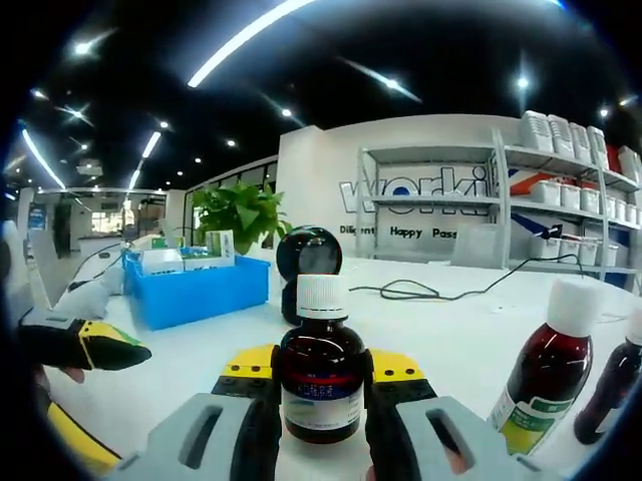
Check: the spot at pixel column 372, row 178 nearer than 400 centimeters to camera?
=> yes
Checking: how far is the spot at pixel column 466, row 402 from my camera right now?
=> The spot at pixel column 466, row 402 sits 10.8 centimeters from the camera.
Could you estimate how far the spot at pixel column 194, row 313 is from the camera?
=> The camera sees the spot at pixel column 194, row 313 at a depth of 24.5 centimeters.
